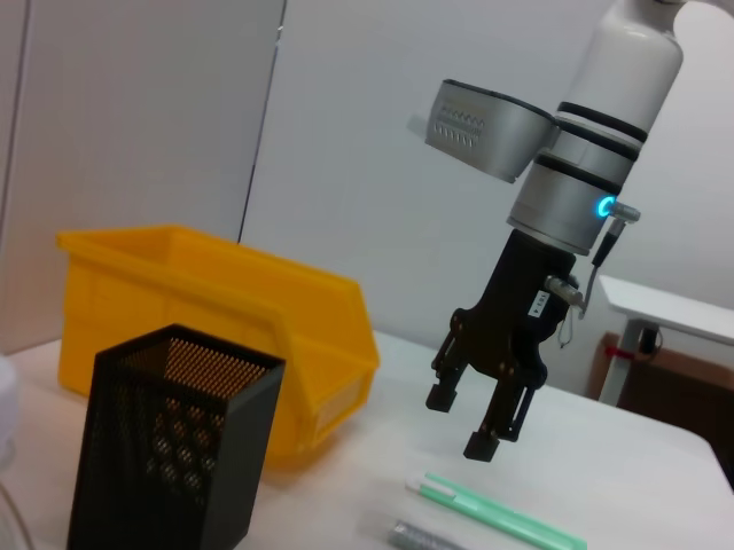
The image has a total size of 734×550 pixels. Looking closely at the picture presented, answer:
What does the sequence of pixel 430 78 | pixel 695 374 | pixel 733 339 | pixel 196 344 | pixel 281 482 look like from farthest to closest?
pixel 695 374, pixel 733 339, pixel 430 78, pixel 281 482, pixel 196 344

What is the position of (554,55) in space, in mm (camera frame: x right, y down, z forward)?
(220, -251, 794)

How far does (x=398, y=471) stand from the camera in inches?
20.57

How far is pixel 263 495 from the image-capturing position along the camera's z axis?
0.446m

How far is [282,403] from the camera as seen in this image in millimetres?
449

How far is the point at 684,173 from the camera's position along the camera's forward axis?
2484mm

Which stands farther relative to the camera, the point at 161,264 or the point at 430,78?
the point at 430,78

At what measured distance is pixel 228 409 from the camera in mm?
319

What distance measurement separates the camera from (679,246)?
252.0 centimetres

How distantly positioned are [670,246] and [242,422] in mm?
2487

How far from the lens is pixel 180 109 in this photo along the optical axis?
73.0cm

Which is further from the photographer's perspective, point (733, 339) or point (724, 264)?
point (724, 264)

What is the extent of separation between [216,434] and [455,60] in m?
0.631

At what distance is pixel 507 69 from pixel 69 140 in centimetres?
48.8

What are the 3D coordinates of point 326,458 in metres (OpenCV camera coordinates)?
(-0.024, 0.133, 0.515)

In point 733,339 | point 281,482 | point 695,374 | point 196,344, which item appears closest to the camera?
point 196,344

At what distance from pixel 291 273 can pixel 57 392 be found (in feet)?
0.646

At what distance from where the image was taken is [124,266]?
47.6cm

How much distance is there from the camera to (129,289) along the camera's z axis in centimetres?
48.2

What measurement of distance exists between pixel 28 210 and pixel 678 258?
2.420m

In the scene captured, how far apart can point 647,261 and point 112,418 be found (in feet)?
8.226

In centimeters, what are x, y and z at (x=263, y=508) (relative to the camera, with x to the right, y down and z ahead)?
(-5.9, 14.2, 43.3)

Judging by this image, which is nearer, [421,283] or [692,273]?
[421,283]
